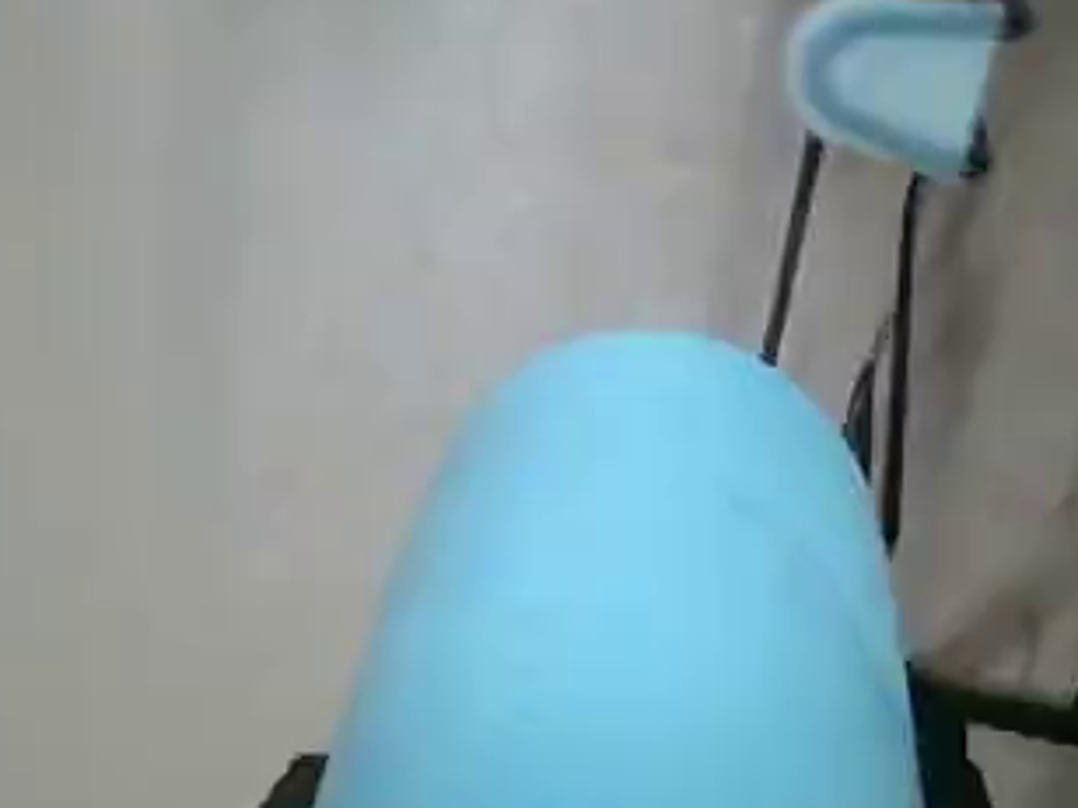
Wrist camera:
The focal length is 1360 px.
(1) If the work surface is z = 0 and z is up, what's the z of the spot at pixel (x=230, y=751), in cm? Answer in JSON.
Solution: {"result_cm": 0.0}
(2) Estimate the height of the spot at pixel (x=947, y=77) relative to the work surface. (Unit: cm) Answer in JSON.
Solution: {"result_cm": 15.9}
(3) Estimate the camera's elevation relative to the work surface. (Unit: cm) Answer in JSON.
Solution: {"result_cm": 32.4}
